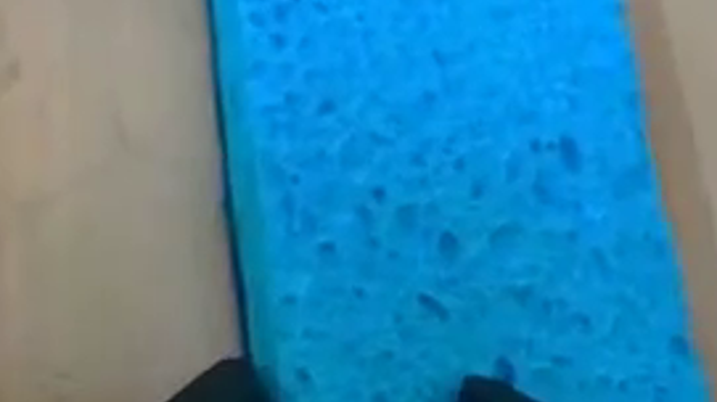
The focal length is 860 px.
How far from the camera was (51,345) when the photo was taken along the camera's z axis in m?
0.094

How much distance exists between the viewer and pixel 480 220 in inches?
4.50

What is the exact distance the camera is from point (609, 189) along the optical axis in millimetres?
125

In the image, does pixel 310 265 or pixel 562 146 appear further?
pixel 562 146

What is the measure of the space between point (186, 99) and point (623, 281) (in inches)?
2.52

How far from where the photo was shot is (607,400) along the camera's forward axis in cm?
11.4

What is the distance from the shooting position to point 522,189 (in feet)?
0.389

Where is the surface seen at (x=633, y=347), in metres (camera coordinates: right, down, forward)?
(0.037, 0.020, 0.119)

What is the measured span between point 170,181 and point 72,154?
12 mm

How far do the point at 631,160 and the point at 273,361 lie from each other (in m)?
0.062

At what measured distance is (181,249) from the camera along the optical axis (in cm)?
10.3

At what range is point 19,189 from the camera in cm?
9.7

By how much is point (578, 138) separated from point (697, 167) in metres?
0.031

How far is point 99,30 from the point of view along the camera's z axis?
10.8 centimetres

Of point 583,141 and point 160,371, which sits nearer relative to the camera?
point 160,371

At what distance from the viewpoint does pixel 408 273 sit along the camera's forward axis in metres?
0.108

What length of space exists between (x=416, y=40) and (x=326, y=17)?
1.3 centimetres

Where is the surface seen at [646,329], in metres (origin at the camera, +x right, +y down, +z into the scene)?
(0.039, 0.018, 0.120)

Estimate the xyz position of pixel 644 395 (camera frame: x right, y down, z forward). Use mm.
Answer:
(38, 26, 117)

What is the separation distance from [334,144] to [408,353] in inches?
1.08
